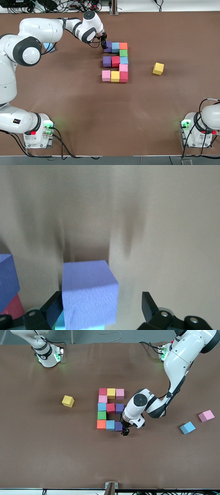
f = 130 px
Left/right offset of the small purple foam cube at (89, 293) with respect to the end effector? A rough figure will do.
1 cm to the left
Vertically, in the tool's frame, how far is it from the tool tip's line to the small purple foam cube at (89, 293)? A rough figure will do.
2 cm up
